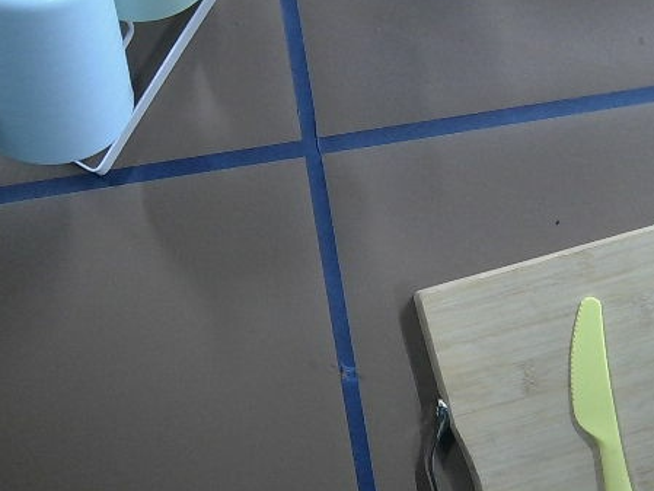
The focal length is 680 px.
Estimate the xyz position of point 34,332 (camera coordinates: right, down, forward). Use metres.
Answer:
(-0.168, 0.050, 0.384)

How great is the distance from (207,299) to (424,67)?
18.7 centimetres

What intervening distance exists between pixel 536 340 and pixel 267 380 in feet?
0.509

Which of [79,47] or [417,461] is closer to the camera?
[79,47]

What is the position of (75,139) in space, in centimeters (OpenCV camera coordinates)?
(-10.7, -4.5, 29.0)

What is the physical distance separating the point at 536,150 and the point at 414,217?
8.3 cm

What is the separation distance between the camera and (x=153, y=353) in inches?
15.22

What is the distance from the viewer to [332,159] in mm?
400

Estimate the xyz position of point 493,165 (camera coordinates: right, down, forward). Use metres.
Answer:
(0.098, -0.047, 0.404)

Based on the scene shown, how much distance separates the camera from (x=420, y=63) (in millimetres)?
407

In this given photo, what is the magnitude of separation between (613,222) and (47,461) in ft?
1.171

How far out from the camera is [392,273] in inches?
15.60

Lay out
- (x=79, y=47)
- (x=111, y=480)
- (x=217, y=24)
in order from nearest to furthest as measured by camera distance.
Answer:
1. (x=79, y=47)
2. (x=111, y=480)
3. (x=217, y=24)

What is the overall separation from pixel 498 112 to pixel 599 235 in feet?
0.307

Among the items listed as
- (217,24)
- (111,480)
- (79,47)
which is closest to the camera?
(79,47)

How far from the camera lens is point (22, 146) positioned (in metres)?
0.287

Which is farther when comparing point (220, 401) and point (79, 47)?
point (220, 401)

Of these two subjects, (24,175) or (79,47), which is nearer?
(79,47)

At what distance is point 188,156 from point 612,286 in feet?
0.835

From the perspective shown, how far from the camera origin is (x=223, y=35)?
404mm

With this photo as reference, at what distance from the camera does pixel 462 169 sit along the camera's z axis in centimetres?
40.3

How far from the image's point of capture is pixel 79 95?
10.83 inches

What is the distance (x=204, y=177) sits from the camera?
0.396 meters
